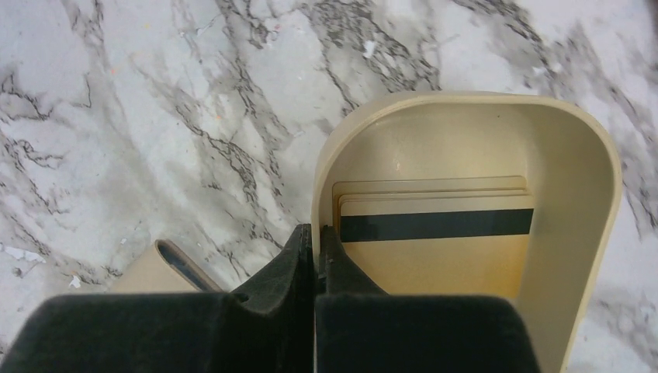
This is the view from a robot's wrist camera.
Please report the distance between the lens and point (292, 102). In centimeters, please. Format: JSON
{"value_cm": 18.0}
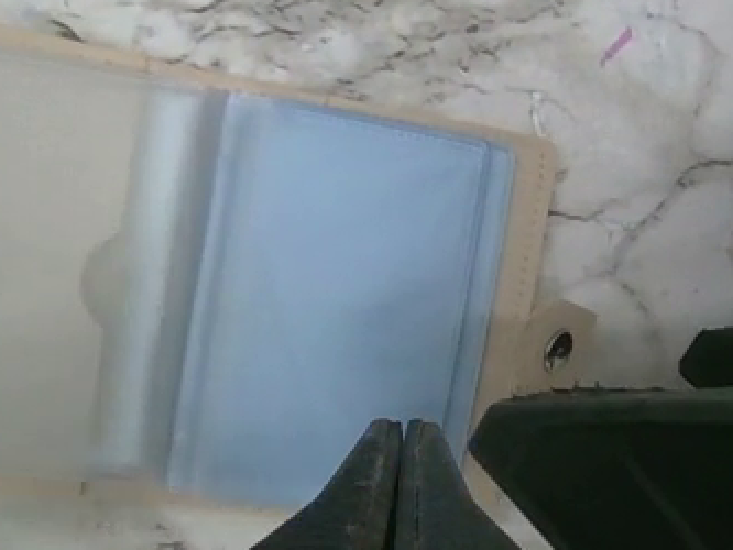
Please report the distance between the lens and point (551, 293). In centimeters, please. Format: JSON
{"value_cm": 24.4}
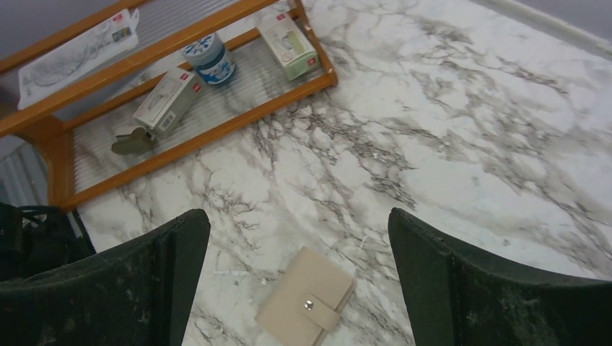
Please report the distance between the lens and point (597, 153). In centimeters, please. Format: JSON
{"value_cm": 36.6}
